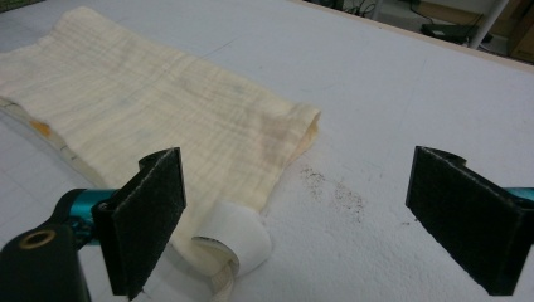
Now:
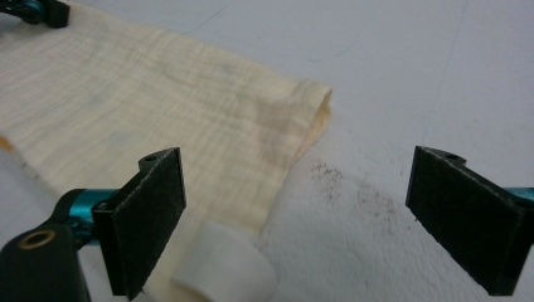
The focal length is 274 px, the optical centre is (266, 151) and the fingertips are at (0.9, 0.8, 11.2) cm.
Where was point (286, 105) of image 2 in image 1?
[284, 120]
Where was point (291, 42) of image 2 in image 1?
[289, 73]
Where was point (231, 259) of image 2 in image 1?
[240, 225]
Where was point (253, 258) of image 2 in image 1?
[256, 227]
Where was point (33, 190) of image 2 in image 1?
[67, 170]
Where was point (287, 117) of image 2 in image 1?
[285, 129]
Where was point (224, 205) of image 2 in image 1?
[233, 190]
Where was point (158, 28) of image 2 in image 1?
[179, 51]
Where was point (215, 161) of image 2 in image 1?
[226, 158]
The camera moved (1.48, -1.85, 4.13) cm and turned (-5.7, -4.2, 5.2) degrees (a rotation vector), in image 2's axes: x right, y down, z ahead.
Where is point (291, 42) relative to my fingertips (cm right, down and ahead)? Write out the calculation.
Same point in image 1: (289, 73)
Lens distortion: small
With the camera's turn undone = (289, 73) rotated by (5.7, 4.2, -5.2) degrees = (302, 39)
Parallax in x = 302 - 291 = 11 px
Pixels from centre = 302 - 266 = 36 px
Depth = (focal length * move right - pixels from centre * move ahead) / parallax = (274 * 1.48 - 36 * 4.13) / 11 = (405.52 - 148.68) / 11 = 256.84 / 11 = 23.3 cm
Right of the camera = (x - centre x) * depth / focal length = (291 - 266) * 23.3 / 274 = 2.1 cm
Down from the camera = (y - centre y) * depth / focal length = (42 - 151) * 23.3 / 274 = -9.3 cm
From the fingertips = (right, down, depth) - fingertips = (2.1, -9.3, 23.3) - (0.9, 0.8, 11.2) = (1.2, -10.1, 12.1) cm
If I closed now, would that point be between the fingertips? no
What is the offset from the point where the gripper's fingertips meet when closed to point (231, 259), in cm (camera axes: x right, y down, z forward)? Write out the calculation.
Same point in image 1: (240, 225)
Lens distortion: small
With the camera's turn undone = (240, 225) rotated by (5.7, 4.2, -5.2) degrees = (266, 197)
Parallax in y = 197 - 259 = -62 px
Pixels from centre = 197 - 151 = 46 px
Depth = (focal length * move down - pixels from centre * move ahead) / parallax = (274 * (-1.85) - 46 * 4.13) / (-62) = (-506.9 - 189.98) / (-62) = -696.88 / (-62) = 11.2 cm
Right of the camera = (x - centre x) * depth / focal length = (231 - 266) * 11.2 / 274 = -1.4 cm
Down from the camera = (y - centre y) * depth / focal length = (259 - 151) * 11.2 / 274 = 4.4 cm
From the fingertips = (right, down, depth) - fingertips = (-1.4, 4.4, 11.2) - (0.9, 0.8, 11.2) = (-2.3, 3.6, 0.0) cm
If I closed now, would that point be between the fingertips? no
